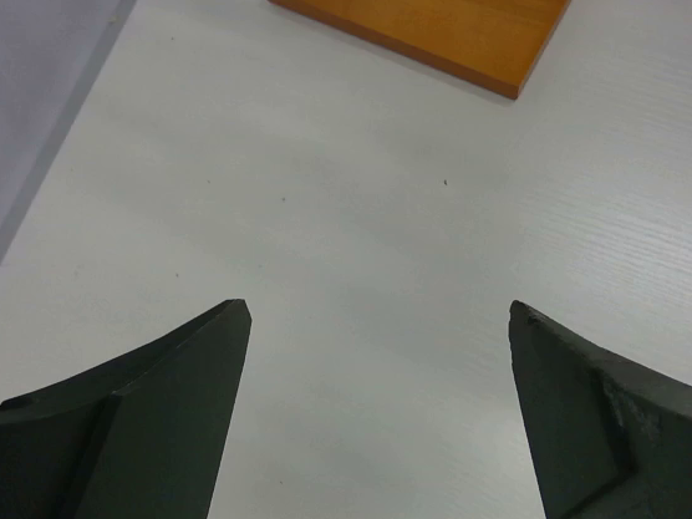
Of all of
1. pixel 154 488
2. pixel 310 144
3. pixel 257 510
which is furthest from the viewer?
pixel 310 144

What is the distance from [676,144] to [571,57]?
8.7 centimetres

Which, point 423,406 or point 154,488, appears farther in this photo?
point 423,406

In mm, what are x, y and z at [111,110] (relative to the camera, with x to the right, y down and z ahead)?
(-192, -122, 404)

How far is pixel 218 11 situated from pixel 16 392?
0.336 meters

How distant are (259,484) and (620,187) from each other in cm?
29.8

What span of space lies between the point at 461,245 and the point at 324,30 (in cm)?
19.5

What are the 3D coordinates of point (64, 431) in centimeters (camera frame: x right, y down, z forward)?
(-3.8, 2.3, 6.7)

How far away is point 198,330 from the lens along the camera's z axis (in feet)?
0.389

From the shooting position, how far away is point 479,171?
316mm

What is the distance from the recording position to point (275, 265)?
0.343 metres

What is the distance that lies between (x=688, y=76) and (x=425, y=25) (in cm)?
17.1

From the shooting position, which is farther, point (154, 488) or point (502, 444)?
point (502, 444)

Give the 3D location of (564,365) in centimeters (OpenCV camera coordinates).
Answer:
(4.6, 2.2, 10.0)

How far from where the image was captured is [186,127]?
38.2 cm

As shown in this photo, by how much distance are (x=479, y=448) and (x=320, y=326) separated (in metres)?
0.125

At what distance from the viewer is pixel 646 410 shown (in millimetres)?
70

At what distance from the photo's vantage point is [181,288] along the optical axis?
359 millimetres

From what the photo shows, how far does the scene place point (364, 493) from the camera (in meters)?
0.301

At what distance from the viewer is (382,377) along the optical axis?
12.22 inches

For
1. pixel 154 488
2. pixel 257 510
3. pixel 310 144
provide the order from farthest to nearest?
pixel 310 144
pixel 257 510
pixel 154 488

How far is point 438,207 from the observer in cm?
31.9
